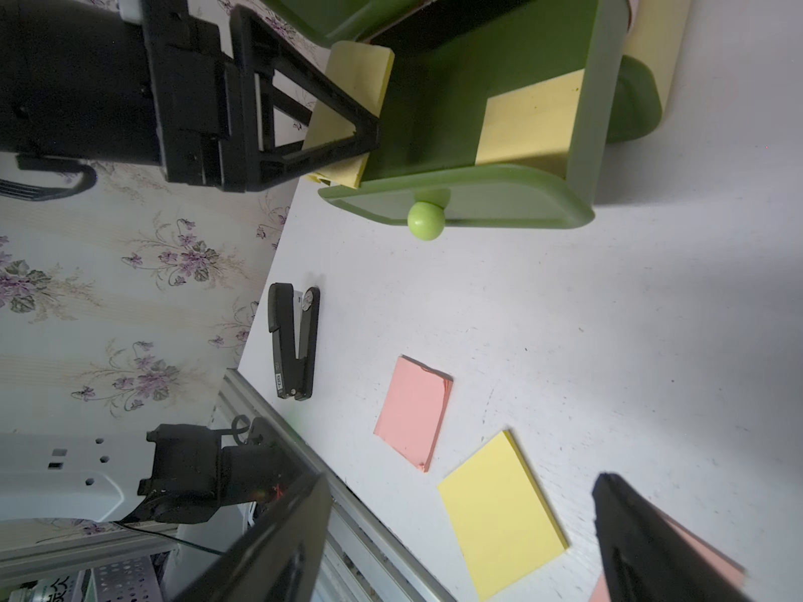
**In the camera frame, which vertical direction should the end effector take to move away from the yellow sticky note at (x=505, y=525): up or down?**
up

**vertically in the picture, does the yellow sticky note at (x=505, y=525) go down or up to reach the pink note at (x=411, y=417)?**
up

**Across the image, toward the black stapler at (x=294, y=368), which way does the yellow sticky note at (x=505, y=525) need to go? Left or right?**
left

